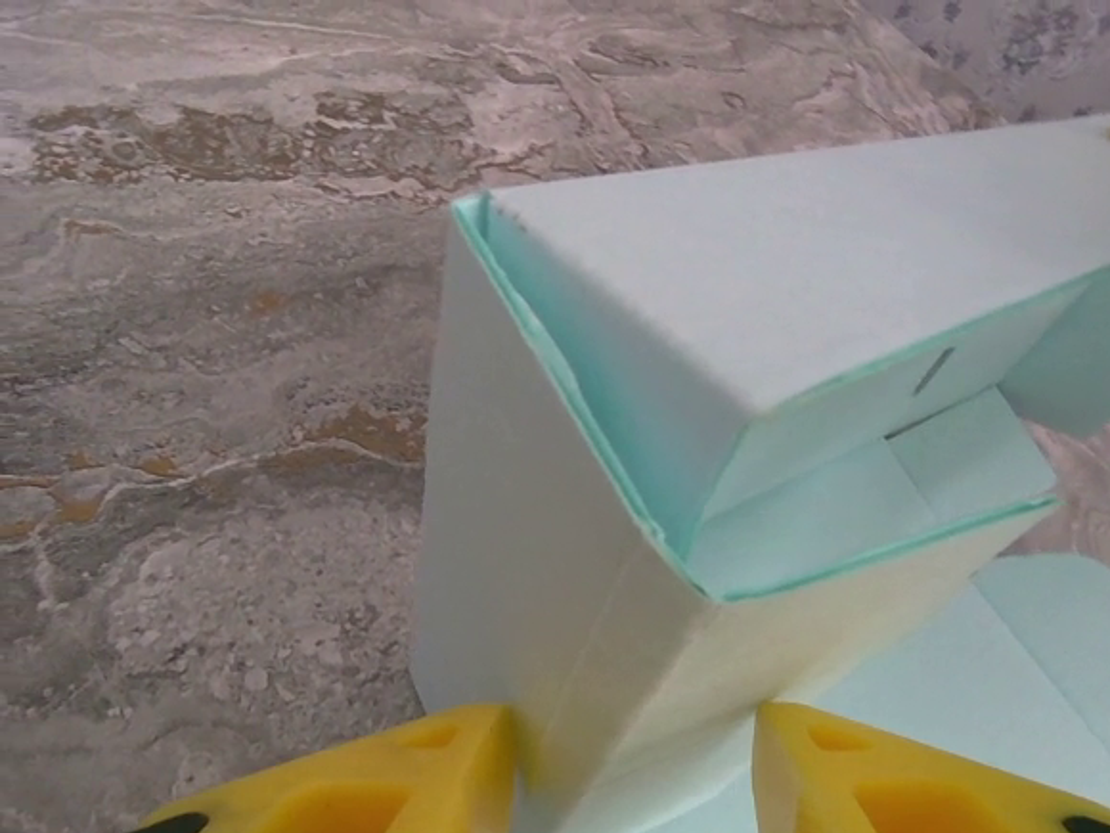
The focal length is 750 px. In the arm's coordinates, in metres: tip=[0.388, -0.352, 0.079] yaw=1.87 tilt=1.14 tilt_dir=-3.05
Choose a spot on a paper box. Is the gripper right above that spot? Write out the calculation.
Paper box: pixel (730, 445)
Where the gripper would land: (632, 743)
Gap right in the picture ≈ -0.012 m (measured in the arm's xy plane; from this camera angle, the point appears right of the landing spot)
Gap up in the picture ≈ 0.008 m
Picture right, in the arm's axes = (cos(yaw), sin(yaw)) = (cos(1.87), sin(1.87)) = (-0.295, 0.956)
Picture up, in the arm's axes = (-sin(yaw), cos(yaw)) = (-0.956, -0.295)
Move = gap right × picture right + gap up × picture up = -0.012 × (-0.295, 0.956) + 0.008 × (-0.956, -0.295) = (-0.004, -0.014) m
Target = tip + move = (0.388, -0.352) + (-0.004, -0.014) = (0.384, -0.366) m
Distance to move = √((-0.004)² + (-0.014)²) = 0.015 m
Lined up (within 0.02 m)? 0.015 < 0.02, so yes
